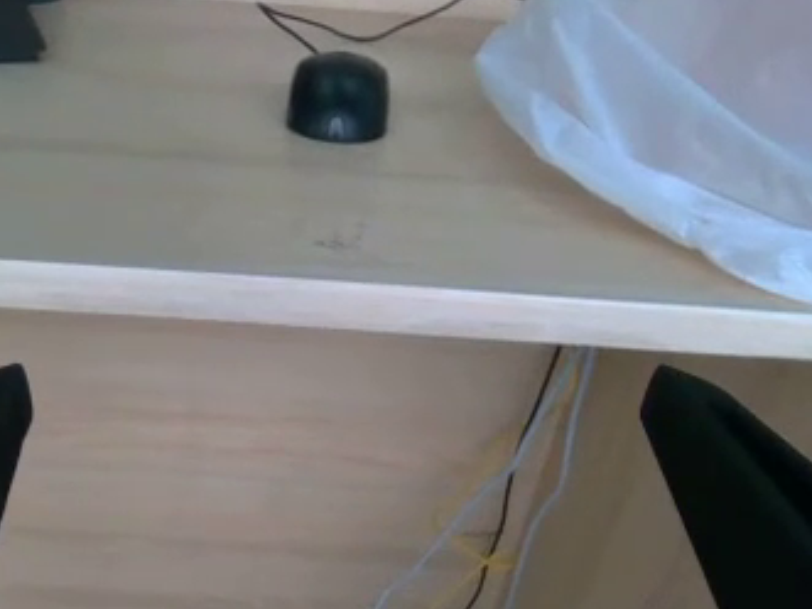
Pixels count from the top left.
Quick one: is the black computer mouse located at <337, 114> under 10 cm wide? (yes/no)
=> Yes
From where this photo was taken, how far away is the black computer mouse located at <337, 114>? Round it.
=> Roughly 14 in
